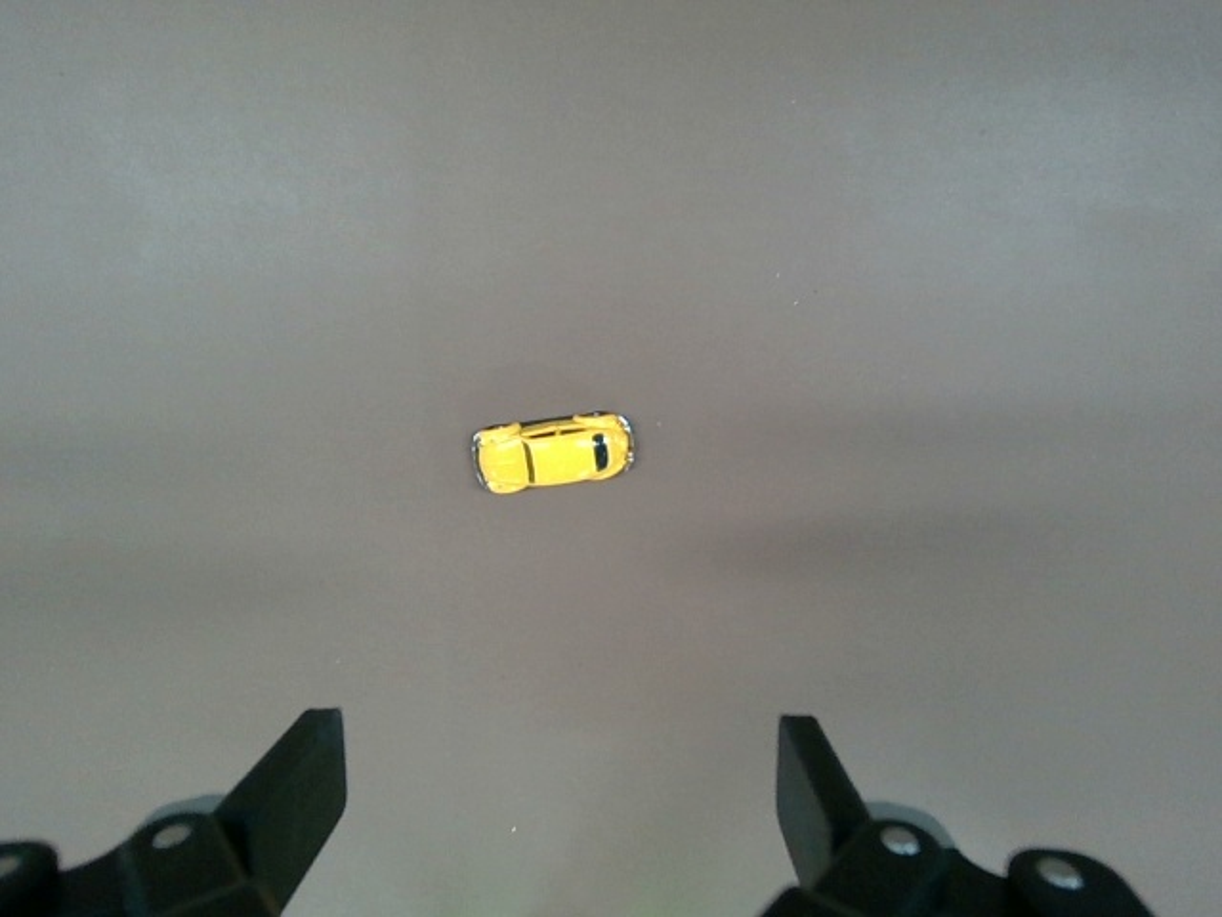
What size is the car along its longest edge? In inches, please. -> 4.4 inches
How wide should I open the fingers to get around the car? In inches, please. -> 1.7 inches
